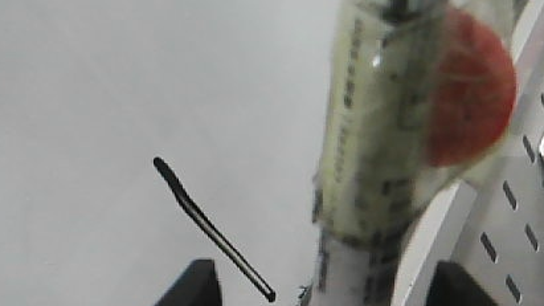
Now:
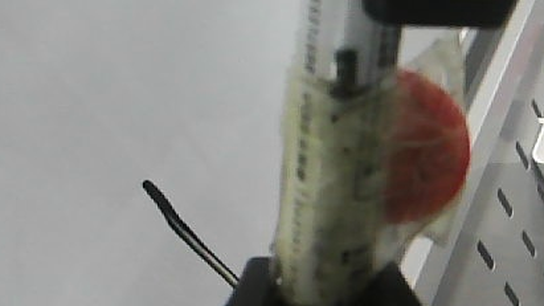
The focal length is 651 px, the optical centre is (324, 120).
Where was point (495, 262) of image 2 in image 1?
[498, 255]
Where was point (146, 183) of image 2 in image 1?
[156, 160]
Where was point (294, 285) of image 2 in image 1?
moved
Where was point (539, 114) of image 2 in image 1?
out of view
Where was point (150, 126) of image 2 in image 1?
[162, 104]
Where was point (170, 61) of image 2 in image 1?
[183, 39]
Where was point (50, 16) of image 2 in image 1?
out of view
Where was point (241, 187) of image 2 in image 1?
[250, 169]
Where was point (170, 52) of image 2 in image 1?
[184, 30]
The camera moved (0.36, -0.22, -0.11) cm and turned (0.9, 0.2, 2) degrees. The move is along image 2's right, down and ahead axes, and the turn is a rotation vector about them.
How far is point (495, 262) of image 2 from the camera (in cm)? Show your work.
Match in image 1: (498, 255)
Lens distortion: small
With the camera's turn undone = (498, 255) rotated by (-0.9, -0.2, -2) degrees = (501, 259)
Disparity in x = 501 - 495 = 6 px, too small to triangulate
Depth ≈ 40.1 cm
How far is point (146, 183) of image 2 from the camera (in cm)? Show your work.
Match in image 1: (156, 160)
Lens distortion: small
With the camera's turn undone = (156, 160) rotated by (-0.9, -0.2, -2) degrees = (155, 176)
Disparity in x = 155 - 146 = 9 px, too small to triangulate
Depth ≈ 21.5 cm
